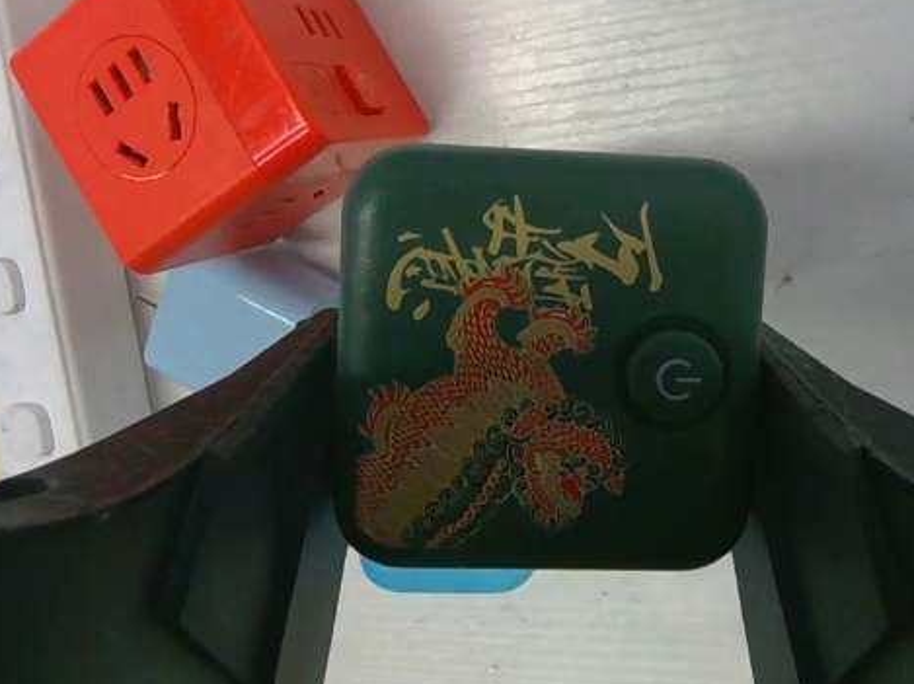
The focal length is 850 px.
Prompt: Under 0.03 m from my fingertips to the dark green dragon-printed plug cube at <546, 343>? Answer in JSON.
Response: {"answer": false}

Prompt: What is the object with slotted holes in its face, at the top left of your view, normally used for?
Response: Plugging in electrical devices

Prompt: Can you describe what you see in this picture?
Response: A dark green rounded cube with a dragon design, gold characters and a power button sits between your gripper's dark jaws, with a red socket cube and blue objects nearby on a white surface.

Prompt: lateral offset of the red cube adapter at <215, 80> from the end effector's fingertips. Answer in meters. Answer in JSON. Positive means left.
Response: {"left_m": 0.068}

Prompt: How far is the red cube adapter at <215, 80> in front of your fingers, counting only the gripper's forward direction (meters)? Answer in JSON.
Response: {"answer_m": 0.054}

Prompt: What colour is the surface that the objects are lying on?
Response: The surface is white.

